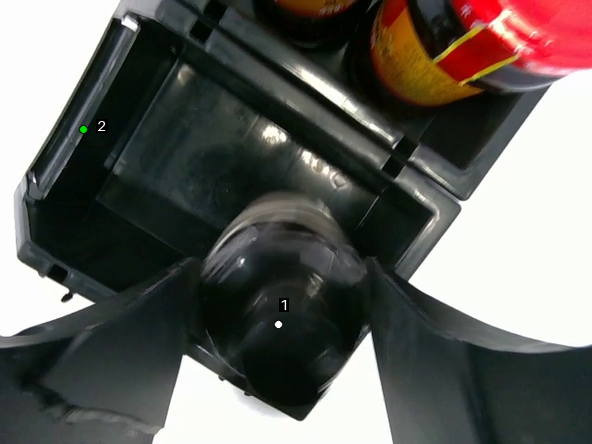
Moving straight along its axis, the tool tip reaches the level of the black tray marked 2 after 6 cm.
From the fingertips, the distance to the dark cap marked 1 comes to 7 cm.
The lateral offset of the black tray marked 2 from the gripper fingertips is 10 cm to the left.
